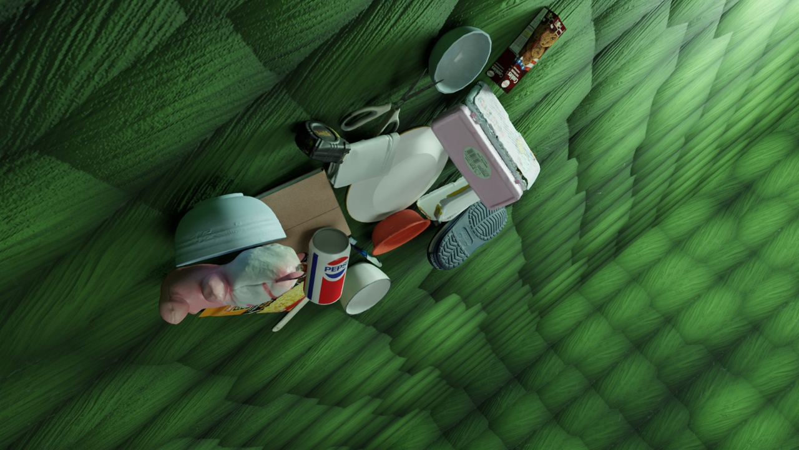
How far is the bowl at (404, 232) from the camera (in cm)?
112.3
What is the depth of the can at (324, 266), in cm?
98.9
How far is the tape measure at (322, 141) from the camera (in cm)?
79.1
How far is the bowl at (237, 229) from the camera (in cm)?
77.5
